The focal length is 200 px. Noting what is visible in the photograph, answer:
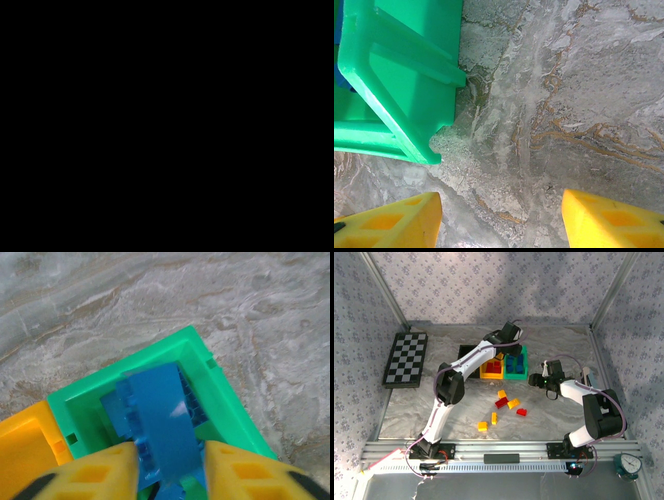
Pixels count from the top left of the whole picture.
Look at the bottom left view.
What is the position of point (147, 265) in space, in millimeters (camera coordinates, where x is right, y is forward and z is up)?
(-25, 256, 140)

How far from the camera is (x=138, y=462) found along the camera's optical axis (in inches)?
3.61

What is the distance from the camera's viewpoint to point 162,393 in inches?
3.38

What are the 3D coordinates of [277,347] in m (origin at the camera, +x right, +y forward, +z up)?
(0.135, 0.247, 0.036)

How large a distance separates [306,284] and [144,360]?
260 millimetres

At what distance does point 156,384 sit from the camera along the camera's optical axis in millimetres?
86

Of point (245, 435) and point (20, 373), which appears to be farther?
point (20, 373)

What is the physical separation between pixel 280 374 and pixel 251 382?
38 mm

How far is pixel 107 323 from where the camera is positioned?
23.6 cm

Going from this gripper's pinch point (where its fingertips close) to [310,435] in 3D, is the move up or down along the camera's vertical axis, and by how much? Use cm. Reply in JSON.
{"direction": "down", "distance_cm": 3.2}

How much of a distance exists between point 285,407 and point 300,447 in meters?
0.05

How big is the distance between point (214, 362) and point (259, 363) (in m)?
0.11

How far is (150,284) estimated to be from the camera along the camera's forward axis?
0.25 metres

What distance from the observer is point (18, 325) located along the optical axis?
8.96 inches

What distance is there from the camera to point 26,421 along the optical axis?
0.14m

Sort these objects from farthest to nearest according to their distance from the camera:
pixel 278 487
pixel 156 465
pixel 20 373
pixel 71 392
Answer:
1. pixel 20 373
2. pixel 71 392
3. pixel 156 465
4. pixel 278 487

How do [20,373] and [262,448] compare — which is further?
[20,373]

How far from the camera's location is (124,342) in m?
0.23

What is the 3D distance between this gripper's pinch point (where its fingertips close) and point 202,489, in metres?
0.14

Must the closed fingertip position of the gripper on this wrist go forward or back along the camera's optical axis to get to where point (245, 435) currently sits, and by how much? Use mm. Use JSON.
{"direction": "forward", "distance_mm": 57}

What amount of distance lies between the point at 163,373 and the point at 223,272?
23.3cm

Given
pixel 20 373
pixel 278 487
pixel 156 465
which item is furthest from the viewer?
pixel 20 373

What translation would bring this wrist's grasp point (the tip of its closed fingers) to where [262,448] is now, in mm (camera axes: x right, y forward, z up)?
(67, 51, -17)

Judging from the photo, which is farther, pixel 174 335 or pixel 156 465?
pixel 174 335

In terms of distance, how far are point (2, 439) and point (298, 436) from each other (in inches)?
10.99

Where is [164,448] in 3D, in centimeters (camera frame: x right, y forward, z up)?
(-0.1, 8.5, -3.1)

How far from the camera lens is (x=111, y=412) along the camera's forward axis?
177 mm
